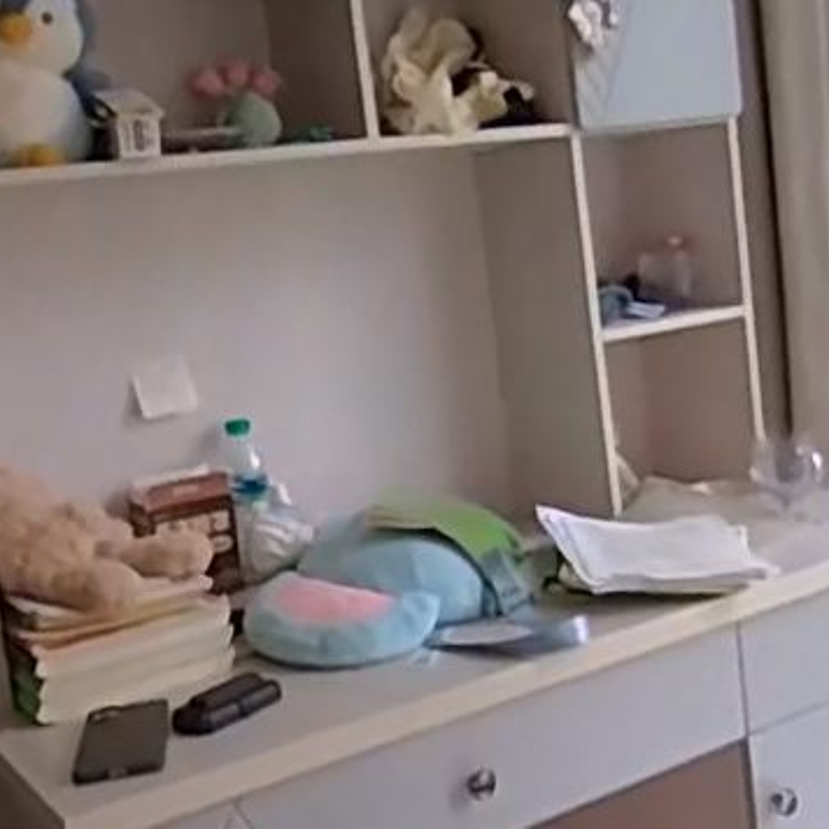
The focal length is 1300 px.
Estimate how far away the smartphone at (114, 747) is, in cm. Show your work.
Opposite edges: (78, 742), (168, 742)
True size across the view ≈ 8.1 cm
Size in pixels = 168 − 78 = 90 px
Distance from the camera = focal length × true size / size in pixels = 1300 × 8.1 / 90 = 117.0 cm
